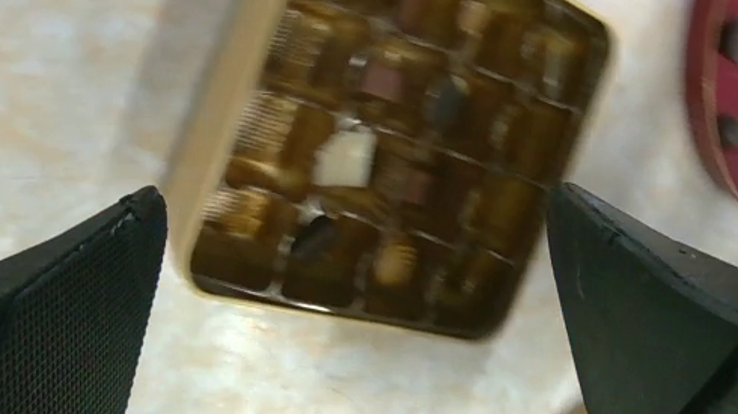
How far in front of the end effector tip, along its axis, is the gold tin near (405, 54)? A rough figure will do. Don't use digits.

Five inches

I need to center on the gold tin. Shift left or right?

Right

